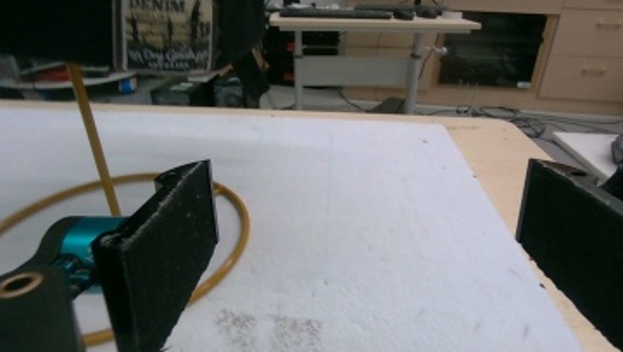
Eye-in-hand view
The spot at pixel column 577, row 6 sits 218 centimeters from the camera.
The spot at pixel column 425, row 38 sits 243 centimeters from the camera.
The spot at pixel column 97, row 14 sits 11 centimeters from the camera.
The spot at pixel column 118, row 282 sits 6 centimeters from the camera.
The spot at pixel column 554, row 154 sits 187 centimeters from the camera.
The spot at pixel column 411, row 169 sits 34 centimeters from the camera.
